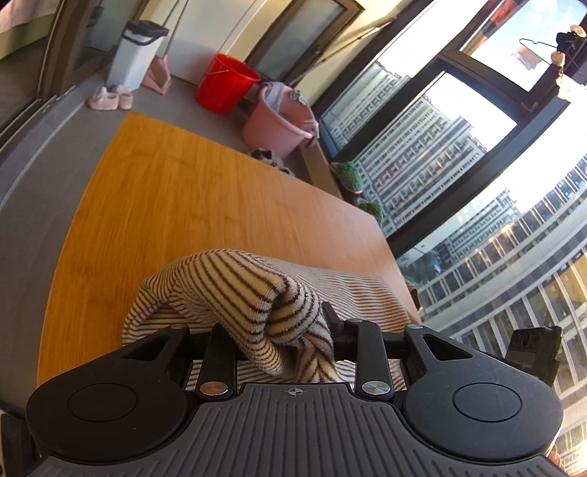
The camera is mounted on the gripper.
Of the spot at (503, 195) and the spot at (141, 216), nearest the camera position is the spot at (141, 216).
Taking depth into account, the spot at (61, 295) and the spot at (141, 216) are four inches apart.
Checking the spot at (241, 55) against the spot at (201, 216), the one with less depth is the spot at (201, 216).
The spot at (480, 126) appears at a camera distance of thirty-six inches.
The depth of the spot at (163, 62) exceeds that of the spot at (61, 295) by forty-three inches.
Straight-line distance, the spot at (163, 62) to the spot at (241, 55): twenty-two inches.
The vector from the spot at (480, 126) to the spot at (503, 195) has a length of fourteen inches.
